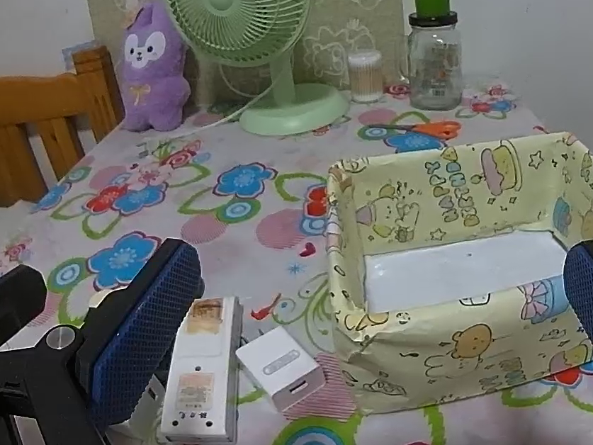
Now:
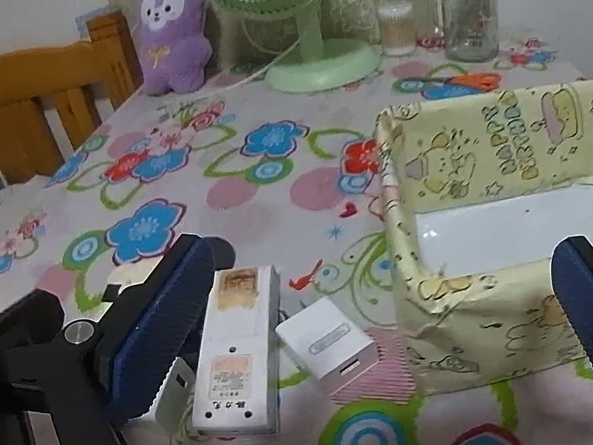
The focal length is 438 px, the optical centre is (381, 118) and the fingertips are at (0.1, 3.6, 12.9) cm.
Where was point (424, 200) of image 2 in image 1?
[372, 244]
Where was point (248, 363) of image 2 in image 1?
[211, 380]
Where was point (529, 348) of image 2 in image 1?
[448, 376]
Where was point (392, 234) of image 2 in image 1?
[331, 275]
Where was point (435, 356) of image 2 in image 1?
[366, 379]
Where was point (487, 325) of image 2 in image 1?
[405, 354]
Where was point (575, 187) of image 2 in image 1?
[517, 233]
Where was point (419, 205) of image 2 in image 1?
[369, 247]
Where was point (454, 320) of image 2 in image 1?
[375, 348]
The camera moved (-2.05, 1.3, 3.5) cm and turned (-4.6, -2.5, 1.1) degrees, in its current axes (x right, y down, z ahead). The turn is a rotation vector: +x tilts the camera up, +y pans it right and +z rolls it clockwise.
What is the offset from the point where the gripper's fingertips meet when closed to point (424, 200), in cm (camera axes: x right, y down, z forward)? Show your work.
Match in image 1: (372, 244)
Lens distortion: small
Without the rotation = (372, 244) rotated by (4.6, 2.5, -1.1) degrees = (393, 207)
Shift in x = 393 − 424 = -31 px
Pixels from centre = 393 − 381 = 12 px
Depth = (focal length × move right − pixels from centre × move ahead) / shift = (438 × (-2.05) − 12 × 3.5) / (-31) = (-897.9 − 42) / (-31) = -939.9 / (-31) = 30.3 cm
Right of the camera = (x − centre x) × depth / focal length = (424 − 381) × 30.3 / 438 = 3.0 cm
Down from the camera = (y − centre y) × depth / focal length = (200 − 118) × 30.3 / 438 = 5.7 cm
From the fingertips = (right, down, depth) − fingertips = (3.0, 5.7, 30.3) − (0.1, 3.6, 12.9) = (2.9, 2.1, 17.4) cm
Between the fingers? no
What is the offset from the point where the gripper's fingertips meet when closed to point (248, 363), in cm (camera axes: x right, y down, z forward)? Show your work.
Match in image 1: (211, 380)
Lens distortion: too large to triangulate
Depth by eye ≈ 20.8 cm
Right of the camera ≈ -7.4 cm
Down from the camera ≈ 13.7 cm
From the fingertips = (right, down, depth) − fingertips = (-7.4, 13.7, 20.8) − (0.1, 3.6, 12.9) = (-7.5, 10.1, 7.9) cm
Between the fingers? no
